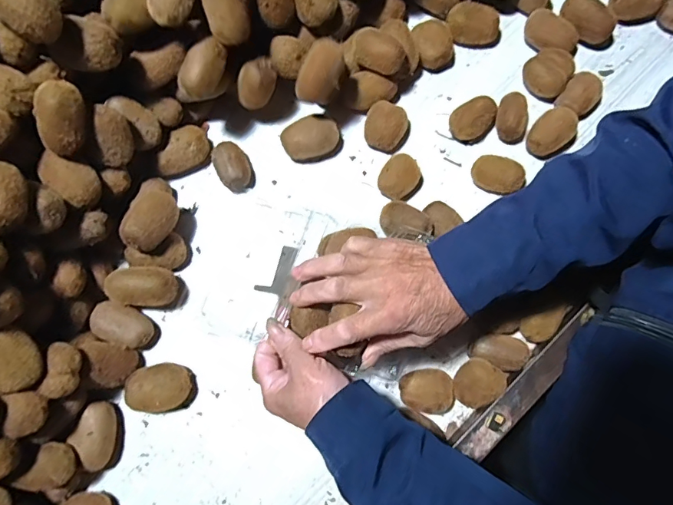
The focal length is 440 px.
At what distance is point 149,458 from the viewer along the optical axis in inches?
19.30

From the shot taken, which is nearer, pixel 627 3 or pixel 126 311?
pixel 126 311

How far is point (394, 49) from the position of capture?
1.673 ft

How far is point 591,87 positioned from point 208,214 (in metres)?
0.504

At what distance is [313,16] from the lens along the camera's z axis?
504 mm

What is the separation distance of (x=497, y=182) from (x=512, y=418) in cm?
26.3

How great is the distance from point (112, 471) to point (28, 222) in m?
0.290

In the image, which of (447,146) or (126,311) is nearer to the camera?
(126,311)

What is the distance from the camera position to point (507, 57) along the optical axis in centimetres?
58.6

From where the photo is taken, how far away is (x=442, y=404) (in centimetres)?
46.3

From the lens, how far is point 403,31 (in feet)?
1.788

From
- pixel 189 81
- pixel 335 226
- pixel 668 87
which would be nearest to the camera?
pixel 668 87

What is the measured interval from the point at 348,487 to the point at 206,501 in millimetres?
215

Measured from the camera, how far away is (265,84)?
501mm

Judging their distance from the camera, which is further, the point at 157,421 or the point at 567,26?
the point at 567,26

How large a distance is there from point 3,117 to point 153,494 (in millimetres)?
418

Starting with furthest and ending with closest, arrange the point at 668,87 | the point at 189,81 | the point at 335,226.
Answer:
the point at 335,226, the point at 189,81, the point at 668,87

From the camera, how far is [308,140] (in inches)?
20.65

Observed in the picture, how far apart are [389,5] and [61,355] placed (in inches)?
21.79

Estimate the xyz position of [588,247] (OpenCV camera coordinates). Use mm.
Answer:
(198, -4, 343)

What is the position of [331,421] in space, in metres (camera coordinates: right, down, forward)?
(-0.004, 0.138, 0.357)

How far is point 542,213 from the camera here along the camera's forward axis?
1.163 feet

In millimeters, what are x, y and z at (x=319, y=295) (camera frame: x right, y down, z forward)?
(-15, 38, 395)
